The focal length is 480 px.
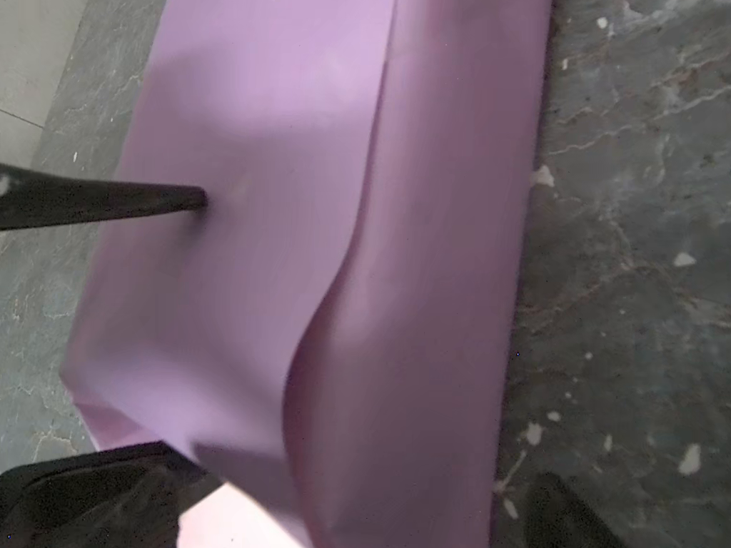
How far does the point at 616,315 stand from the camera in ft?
0.441

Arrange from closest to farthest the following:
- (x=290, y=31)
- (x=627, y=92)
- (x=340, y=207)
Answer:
(x=340, y=207), (x=290, y=31), (x=627, y=92)

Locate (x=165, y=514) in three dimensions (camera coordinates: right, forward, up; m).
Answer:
(-0.036, 0.090, -0.040)

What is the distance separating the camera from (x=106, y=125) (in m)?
0.414

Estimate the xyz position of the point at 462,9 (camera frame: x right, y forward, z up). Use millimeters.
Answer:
(23, 111, 60)

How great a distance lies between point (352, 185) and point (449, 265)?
1.14 inches

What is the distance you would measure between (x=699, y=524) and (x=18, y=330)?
0.501 meters

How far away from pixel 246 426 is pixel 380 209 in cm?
4.7

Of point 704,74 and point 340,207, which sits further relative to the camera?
point 704,74

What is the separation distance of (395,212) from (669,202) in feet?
0.274

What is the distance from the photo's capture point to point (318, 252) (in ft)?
0.319

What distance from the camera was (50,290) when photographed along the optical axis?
0.404 metres

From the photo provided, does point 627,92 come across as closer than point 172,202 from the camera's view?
No

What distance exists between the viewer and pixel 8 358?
1.418 ft

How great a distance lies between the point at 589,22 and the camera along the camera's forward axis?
153mm

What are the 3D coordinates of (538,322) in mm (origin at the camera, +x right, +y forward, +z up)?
(51, 147, -13)

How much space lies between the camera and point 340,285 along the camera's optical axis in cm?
9.4

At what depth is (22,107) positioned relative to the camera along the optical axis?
23.52 inches

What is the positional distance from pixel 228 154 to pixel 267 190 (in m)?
0.023

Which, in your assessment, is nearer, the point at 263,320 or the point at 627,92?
the point at 263,320

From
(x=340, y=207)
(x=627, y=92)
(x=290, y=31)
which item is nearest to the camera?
(x=340, y=207)

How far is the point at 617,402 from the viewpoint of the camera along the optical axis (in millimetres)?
131

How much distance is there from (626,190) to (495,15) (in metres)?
0.060
